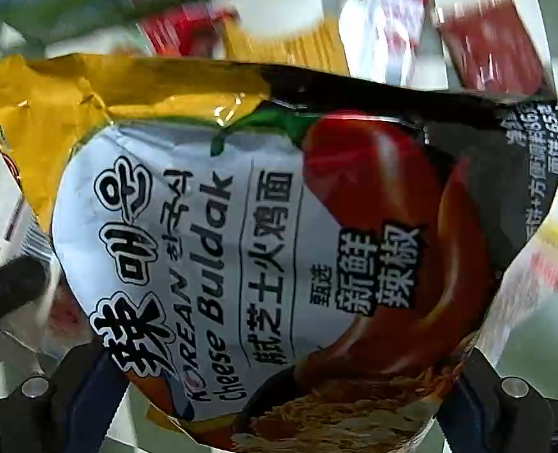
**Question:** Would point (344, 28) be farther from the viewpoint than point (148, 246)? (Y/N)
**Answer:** Y

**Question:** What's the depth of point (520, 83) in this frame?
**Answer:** ~168 millimetres

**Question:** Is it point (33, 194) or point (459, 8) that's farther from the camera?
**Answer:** point (459, 8)

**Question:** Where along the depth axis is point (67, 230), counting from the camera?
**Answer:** ~64 millimetres

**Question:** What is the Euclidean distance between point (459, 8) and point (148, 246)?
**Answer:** ~206 millimetres

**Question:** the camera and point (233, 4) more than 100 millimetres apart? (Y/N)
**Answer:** Y

